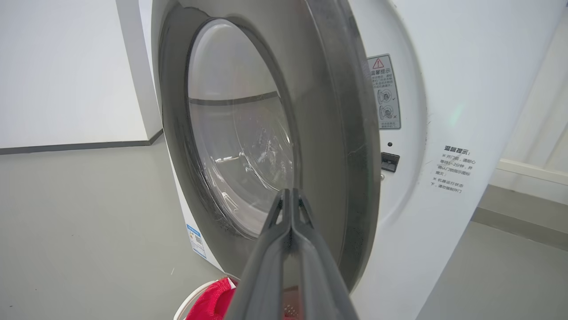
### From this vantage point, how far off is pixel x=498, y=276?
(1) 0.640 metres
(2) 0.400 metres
(1) 0.640 metres

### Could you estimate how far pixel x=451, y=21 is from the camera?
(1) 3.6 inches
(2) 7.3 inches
(2) 7.3 inches

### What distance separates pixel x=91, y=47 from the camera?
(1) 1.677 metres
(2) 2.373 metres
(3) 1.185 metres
(3) 1.185 metres

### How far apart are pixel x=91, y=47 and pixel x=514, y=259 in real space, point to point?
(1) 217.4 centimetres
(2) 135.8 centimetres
(1) 217.4 centimetres

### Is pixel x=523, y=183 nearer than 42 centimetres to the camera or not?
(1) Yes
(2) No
(2) No

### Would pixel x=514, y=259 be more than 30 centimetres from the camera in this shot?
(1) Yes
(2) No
(1) Yes

